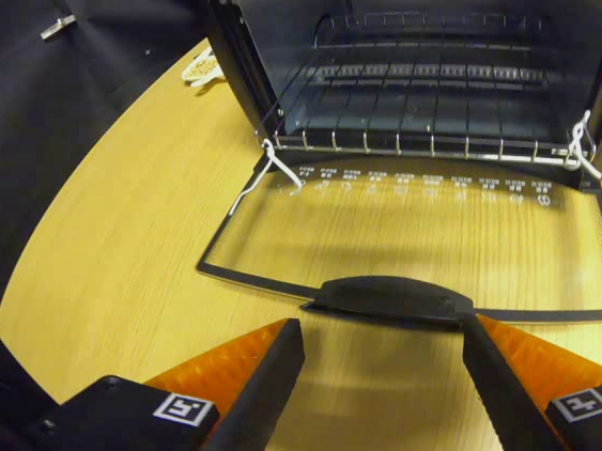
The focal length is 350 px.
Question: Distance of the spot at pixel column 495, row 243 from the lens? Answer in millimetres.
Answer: 207 millimetres

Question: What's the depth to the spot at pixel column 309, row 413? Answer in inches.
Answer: 7.3 inches

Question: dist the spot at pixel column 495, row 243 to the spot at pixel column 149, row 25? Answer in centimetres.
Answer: 80.6 centimetres

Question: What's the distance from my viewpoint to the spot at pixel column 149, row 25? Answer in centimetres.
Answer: 60.3 centimetres

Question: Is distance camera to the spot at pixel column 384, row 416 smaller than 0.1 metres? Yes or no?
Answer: no

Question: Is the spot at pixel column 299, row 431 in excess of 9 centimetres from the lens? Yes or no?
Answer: yes

